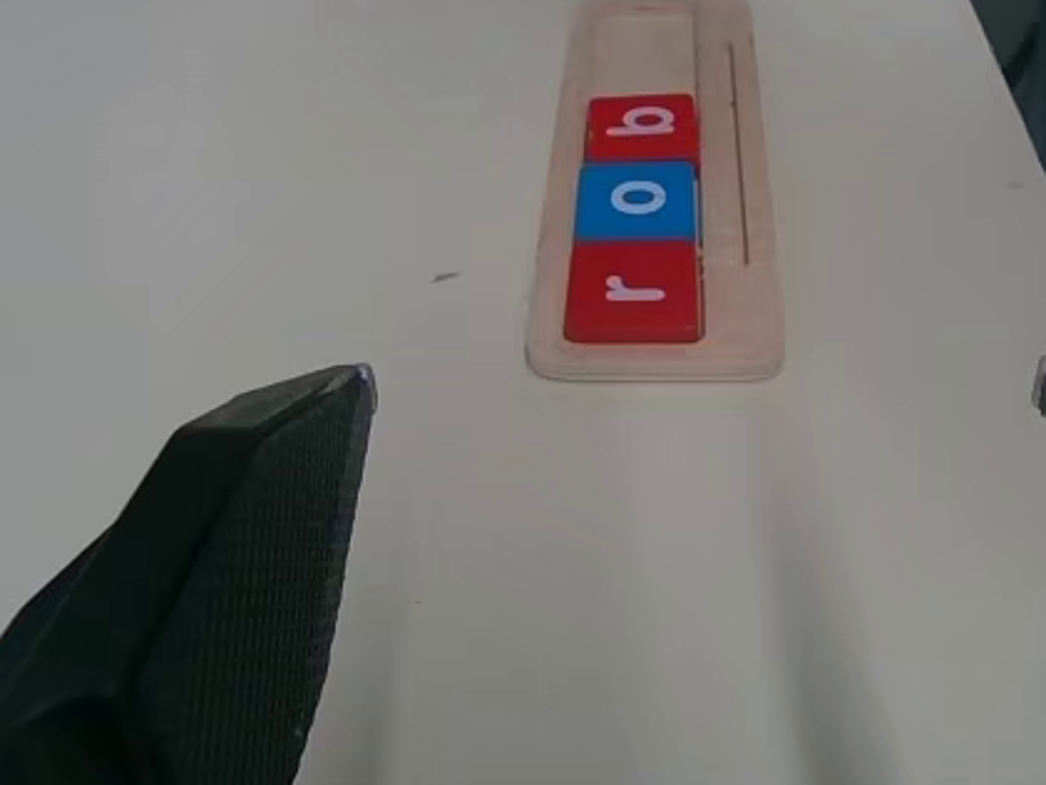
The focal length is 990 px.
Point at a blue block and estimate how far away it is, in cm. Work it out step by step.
Location: (629, 202)
Endpoints: (577, 201), (696, 201)
Size in the image = 696 - 577 = 119 px
True size ≈ 3.0 cm
Distance = focal length · true size / size in the image = 990 · 3.0 / 119 = 25.0 cm
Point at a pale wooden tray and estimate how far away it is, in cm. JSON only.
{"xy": [634, 45], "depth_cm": 30.6}
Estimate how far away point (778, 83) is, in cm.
28.9
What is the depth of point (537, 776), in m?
0.157
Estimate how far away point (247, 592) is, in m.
0.071
